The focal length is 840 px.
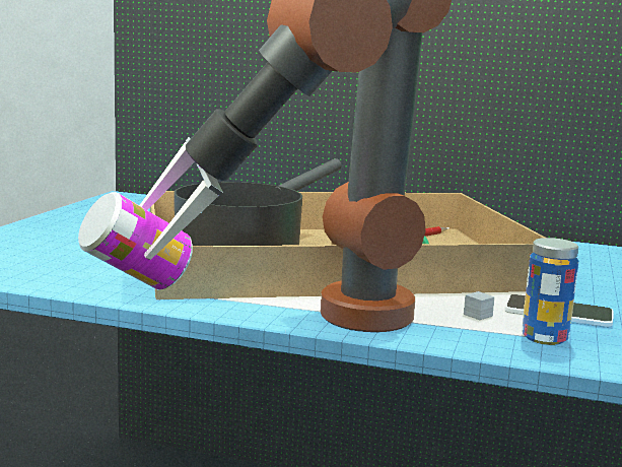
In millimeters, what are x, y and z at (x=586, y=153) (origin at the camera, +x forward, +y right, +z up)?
(1618, 535, 154)

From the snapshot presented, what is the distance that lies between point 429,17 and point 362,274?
329 mm

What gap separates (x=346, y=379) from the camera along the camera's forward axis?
186.9cm

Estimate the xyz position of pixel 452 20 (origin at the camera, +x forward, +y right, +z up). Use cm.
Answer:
(164.0, 27.5, 41.5)

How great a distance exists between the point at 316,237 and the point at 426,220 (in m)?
0.241

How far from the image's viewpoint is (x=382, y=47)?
877 mm

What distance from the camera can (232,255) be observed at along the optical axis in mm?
1173

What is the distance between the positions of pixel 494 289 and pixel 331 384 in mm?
704

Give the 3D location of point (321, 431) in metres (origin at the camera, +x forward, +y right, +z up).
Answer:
(1.916, 0.023, -0.453)

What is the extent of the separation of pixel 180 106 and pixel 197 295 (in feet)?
2.535

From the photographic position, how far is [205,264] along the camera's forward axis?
1.168 m

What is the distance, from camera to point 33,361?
8.252ft

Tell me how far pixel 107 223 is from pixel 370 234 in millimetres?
322

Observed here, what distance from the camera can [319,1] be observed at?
0.834m

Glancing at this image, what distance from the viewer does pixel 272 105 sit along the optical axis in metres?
0.907

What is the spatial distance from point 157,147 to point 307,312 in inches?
33.93

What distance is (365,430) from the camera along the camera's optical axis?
188.3 cm

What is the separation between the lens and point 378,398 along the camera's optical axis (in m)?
1.856
